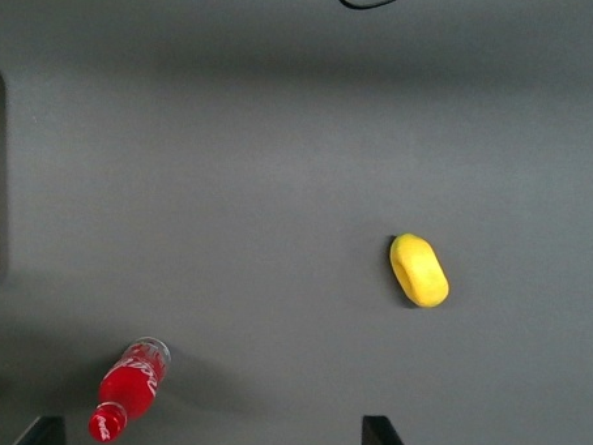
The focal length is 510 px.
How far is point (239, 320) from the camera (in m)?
0.597
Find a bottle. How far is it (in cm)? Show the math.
Position in the image: (131, 384)
Endpoints: (105, 378), (152, 402)
Apparent size = sqrt((152 - 105)^2 + (402 - 378)^2) = 53 px
Actual size ≈ 5.0 cm
Depth = focal length * actual size / apparent size = 510 * 5.0 / 53 = 48.1 cm
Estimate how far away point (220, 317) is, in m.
0.596
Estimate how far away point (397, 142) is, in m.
0.576
